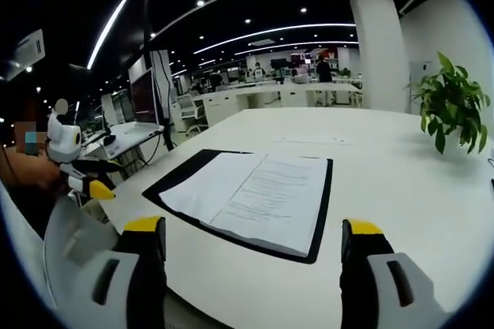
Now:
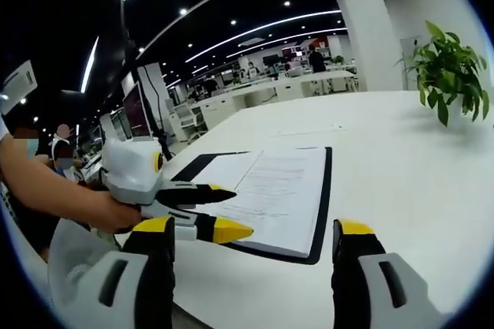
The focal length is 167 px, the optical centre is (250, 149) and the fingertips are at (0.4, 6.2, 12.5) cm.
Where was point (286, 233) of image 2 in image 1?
[287, 234]
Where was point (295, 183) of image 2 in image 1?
[298, 189]
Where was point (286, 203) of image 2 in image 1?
[288, 206]
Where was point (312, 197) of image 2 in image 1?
[312, 203]
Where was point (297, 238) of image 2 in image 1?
[298, 239]
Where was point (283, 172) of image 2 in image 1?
[287, 177]
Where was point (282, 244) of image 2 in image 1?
[285, 243]
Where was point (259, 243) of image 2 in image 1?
[263, 240]
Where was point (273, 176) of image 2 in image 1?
[277, 180]
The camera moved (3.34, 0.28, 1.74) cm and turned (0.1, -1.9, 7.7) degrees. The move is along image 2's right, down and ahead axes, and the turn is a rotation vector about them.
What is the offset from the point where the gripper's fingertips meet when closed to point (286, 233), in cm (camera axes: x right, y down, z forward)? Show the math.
In image 1: (287, 234)
Lens distortion: too large to triangulate
Estimated depth ≈ 22.0 cm
Right of the camera ≈ 5.2 cm
Down from the camera ≈ 12.4 cm
From the fingertips = (right, down, depth) - fingertips = (5.2, 12.4, 22.0) - (0.4, 6.2, 12.5) = (4.8, 6.2, 9.5) cm
If I closed now, would that point be between the fingertips? no
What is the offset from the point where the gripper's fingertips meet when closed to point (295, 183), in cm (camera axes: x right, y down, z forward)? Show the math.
In image 1: (298, 189)
Lens distortion: too large to triangulate
Estimated depth ≈ 32.0 cm
Right of the camera ≈ 8.9 cm
Down from the camera ≈ 6.7 cm
From the fingertips = (right, down, depth) - fingertips = (8.9, 6.7, 32.0) - (0.4, 6.2, 12.5) = (8.5, 0.5, 19.5) cm
If I closed now, would that point be between the fingertips? no
